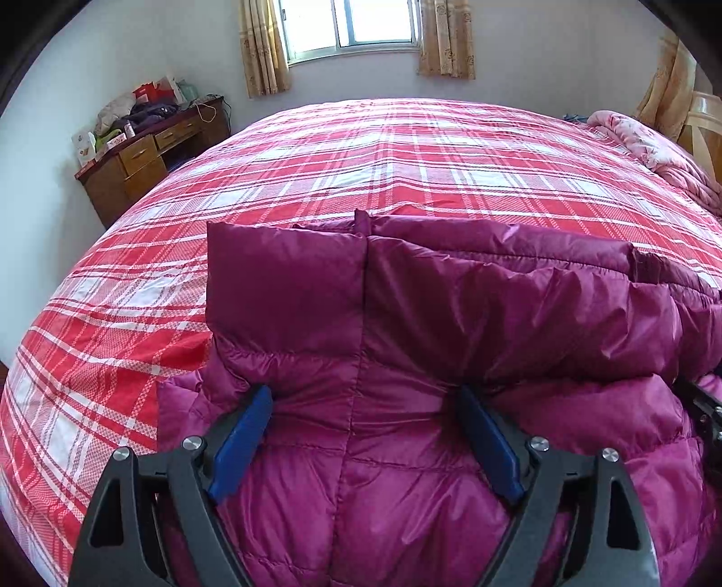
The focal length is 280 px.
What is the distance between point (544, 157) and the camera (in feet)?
1.10

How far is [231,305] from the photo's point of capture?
10.0 cm

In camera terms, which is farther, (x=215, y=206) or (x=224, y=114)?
(x=224, y=114)

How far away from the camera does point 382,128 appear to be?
46.4 cm

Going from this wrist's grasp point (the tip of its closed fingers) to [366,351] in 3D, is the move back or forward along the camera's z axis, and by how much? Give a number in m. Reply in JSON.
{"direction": "back", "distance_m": 0.027}

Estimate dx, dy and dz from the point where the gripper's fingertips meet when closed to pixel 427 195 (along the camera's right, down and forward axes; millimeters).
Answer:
(61, -145, 113)

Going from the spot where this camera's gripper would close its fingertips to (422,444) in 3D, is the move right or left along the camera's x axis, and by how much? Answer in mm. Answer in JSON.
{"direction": "right", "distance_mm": 22}

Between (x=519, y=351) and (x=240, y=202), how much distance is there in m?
0.32

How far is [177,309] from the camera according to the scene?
7.09 inches

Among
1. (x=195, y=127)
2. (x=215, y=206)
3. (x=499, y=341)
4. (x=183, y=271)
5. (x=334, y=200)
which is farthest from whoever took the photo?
(x=195, y=127)

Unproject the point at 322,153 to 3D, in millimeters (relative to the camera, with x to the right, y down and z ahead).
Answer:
(-63, -245, 381)

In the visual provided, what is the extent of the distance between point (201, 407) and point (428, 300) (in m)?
0.10

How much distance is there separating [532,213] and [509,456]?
9.20 inches

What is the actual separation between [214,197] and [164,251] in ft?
0.39

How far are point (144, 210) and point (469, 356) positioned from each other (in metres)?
0.56

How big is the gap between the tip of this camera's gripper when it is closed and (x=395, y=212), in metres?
0.15

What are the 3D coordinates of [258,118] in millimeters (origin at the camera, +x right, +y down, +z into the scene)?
(-849, -1555, 1734)

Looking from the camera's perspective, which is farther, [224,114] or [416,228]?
[224,114]

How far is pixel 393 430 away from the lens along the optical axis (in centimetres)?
9.6

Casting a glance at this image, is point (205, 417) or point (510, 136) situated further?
point (510, 136)

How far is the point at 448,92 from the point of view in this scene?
4.668ft

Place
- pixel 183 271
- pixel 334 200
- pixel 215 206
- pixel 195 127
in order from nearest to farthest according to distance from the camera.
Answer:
pixel 183 271
pixel 334 200
pixel 215 206
pixel 195 127

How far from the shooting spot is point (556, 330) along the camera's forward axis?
0.09 metres

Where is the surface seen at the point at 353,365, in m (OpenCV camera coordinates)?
(-0.004, 0.021, 0.103)

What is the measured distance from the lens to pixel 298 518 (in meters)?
0.07

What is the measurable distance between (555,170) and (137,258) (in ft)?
1.90

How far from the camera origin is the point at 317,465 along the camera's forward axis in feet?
0.29
